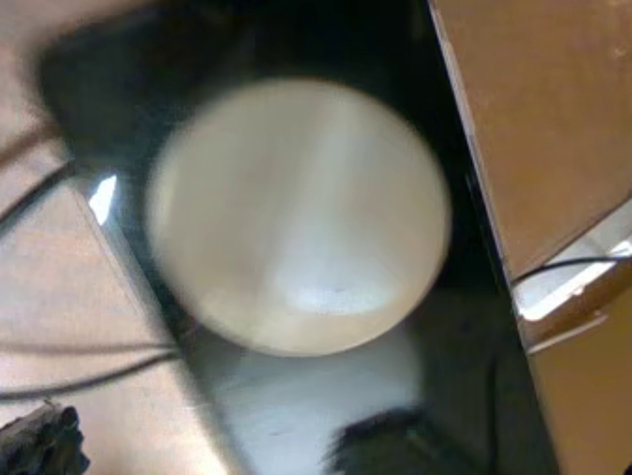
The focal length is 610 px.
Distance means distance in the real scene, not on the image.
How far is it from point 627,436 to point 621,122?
0.593 metres

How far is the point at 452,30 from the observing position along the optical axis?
0.673ft

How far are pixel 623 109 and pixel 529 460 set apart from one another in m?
0.251

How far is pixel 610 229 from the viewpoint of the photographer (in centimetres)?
47.6

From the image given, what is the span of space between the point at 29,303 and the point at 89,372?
0.068 metres

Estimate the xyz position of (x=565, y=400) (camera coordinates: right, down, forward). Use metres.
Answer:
(0.352, 0.230, 0.827)

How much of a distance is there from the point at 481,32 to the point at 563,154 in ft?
0.483

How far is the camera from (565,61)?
0.255m

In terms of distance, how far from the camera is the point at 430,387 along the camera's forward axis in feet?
0.447

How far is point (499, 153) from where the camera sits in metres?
0.296

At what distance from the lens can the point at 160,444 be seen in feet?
1.281

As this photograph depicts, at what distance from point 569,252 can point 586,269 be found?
0.76 inches

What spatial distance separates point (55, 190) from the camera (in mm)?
183

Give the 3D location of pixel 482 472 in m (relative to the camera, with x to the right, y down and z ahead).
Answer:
(0.039, 0.055, 0.140)

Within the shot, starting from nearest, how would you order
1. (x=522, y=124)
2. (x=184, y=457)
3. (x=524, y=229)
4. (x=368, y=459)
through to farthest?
(x=368, y=459)
(x=522, y=124)
(x=524, y=229)
(x=184, y=457)

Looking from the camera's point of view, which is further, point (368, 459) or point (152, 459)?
point (152, 459)

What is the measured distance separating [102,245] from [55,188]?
1.35 inches

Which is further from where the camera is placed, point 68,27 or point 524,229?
point 524,229

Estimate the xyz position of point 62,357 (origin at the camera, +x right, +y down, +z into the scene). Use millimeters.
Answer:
(-101, 48, 256)

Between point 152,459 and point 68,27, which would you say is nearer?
point 68,27

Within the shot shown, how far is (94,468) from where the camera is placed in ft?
1.214

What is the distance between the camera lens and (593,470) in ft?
2.567

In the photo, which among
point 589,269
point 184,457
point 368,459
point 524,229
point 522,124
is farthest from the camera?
point 589,269
